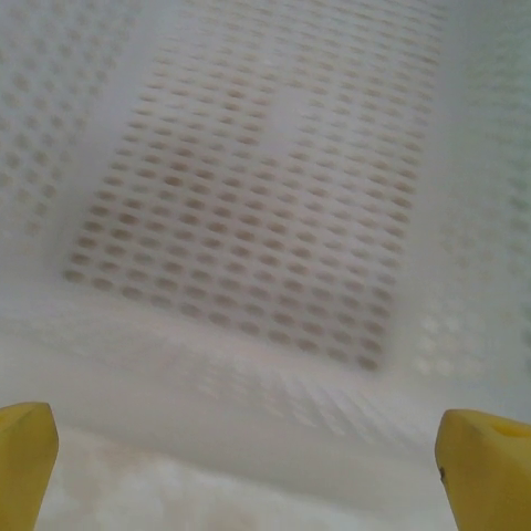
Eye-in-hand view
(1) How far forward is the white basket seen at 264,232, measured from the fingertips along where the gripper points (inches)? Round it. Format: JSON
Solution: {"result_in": 6}
